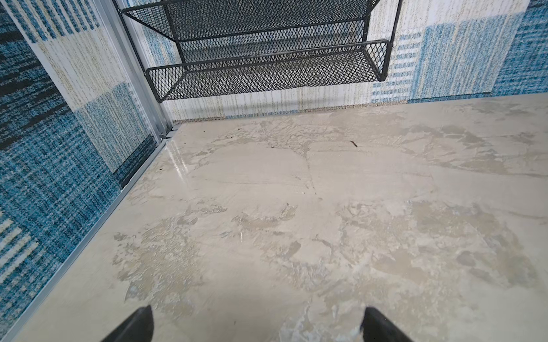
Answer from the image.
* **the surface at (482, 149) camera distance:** 26.5 centimetres.
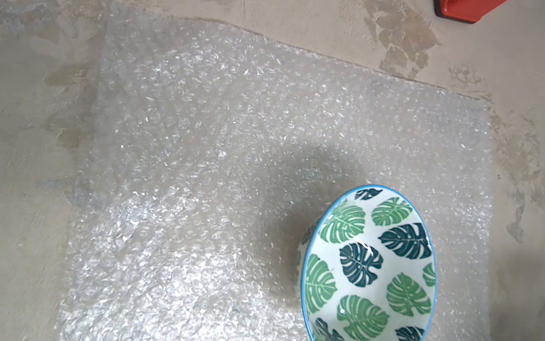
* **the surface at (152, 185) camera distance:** 21.4 centimetres.
